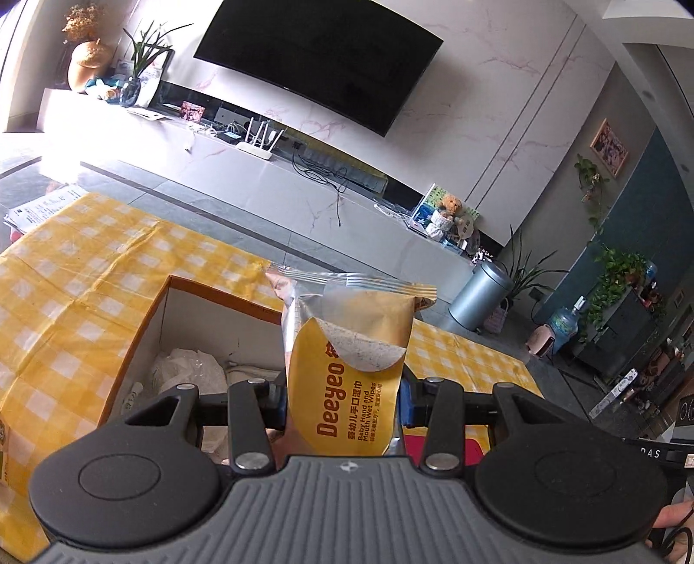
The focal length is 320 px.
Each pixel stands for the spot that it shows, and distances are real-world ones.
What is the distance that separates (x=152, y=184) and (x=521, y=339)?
270.9cm

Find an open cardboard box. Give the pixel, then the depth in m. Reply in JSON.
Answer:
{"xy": [143, 330], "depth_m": 0.218}

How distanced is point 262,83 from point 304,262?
41.95 inches

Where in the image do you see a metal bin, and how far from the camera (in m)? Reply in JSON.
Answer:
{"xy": [477, 295], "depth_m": 1.842}

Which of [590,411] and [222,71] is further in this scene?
[590,411]

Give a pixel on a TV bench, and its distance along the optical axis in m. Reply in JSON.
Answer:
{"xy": [260, 174], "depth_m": 1.578}

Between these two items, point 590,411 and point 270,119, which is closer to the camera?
point 270,119

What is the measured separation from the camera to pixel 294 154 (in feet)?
5.727

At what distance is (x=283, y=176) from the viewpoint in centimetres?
159.9

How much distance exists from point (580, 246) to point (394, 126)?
1.845 m

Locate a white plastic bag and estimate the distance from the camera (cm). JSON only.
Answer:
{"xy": [187, 373], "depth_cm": 29.1}

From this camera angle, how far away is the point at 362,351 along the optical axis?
118 millimetres

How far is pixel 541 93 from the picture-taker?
5.125 feet

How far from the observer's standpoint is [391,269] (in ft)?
6.305

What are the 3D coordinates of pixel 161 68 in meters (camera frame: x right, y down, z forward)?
(-1.111, -1.321, 1.348)

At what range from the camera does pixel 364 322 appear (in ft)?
0.407

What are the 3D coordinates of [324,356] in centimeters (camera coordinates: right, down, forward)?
(-0.9, 2.4, 11.7)

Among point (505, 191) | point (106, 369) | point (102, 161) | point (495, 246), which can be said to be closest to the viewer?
point (106, 369)

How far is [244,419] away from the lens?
0.257 ft

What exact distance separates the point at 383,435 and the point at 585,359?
11.103ft

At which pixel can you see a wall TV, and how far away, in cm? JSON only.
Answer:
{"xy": [321, 57], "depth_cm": 137.4}

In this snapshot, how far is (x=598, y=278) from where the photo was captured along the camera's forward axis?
231.9cm
